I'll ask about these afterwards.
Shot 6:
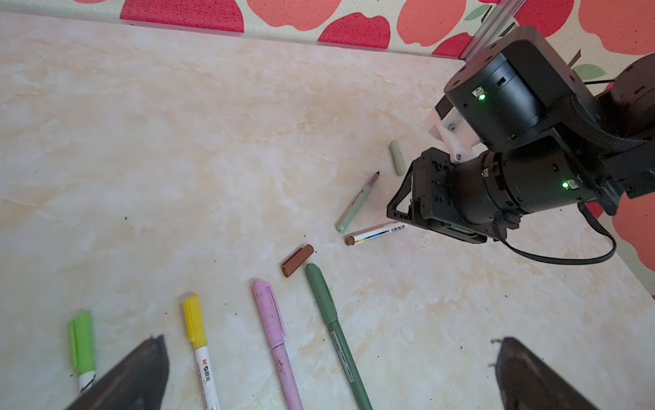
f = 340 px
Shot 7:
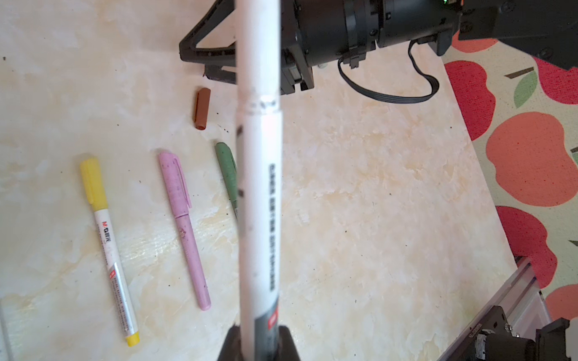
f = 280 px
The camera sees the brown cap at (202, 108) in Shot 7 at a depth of 28.8 cm.
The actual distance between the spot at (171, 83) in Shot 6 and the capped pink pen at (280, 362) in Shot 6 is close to 33.8 cm.
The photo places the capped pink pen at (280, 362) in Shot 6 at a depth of 31.4 cm.
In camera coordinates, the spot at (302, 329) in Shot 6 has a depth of 34.4 cm.
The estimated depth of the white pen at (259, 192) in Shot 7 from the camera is 6.0 cm.
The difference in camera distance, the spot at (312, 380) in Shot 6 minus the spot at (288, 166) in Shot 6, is -11.1 cm.
